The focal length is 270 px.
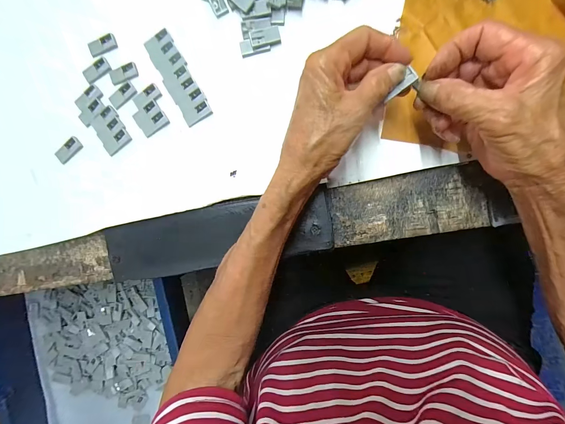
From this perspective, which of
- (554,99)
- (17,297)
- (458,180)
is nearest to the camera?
(554,99)

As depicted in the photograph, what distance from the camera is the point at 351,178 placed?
0.818ft

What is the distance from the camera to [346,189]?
257 millimetres

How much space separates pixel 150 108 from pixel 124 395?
0.47 m

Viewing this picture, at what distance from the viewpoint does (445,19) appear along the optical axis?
0.808ft

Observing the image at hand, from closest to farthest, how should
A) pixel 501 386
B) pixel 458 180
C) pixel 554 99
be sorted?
1. pixel 554 99
2. pixel 501 386
3. pixel 458 180

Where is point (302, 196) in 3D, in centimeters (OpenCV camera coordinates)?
(1.5, -1.1, 19.5)

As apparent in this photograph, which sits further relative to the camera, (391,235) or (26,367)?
(26,367)

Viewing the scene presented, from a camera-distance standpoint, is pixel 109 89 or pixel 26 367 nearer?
pixel 109 89

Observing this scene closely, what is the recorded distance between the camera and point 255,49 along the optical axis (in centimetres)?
25.6

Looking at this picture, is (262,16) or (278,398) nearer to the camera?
(278,398)

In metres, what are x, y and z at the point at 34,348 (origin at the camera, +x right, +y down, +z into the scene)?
(-0.419, 0.231, 0.465)

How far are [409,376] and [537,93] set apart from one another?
0.21m

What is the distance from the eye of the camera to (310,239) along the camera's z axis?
248 mm

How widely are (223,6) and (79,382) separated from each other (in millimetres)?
607

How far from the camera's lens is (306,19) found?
25.8 centimetres

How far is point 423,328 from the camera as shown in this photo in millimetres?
257

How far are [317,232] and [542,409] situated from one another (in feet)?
0.64

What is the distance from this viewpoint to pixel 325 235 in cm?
24.8

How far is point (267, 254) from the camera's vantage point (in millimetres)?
209

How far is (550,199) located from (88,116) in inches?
15.28

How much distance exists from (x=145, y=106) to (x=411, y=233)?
0.915 ft

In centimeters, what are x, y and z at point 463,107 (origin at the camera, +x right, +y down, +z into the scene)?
(11.4, -6.6, 17.3)
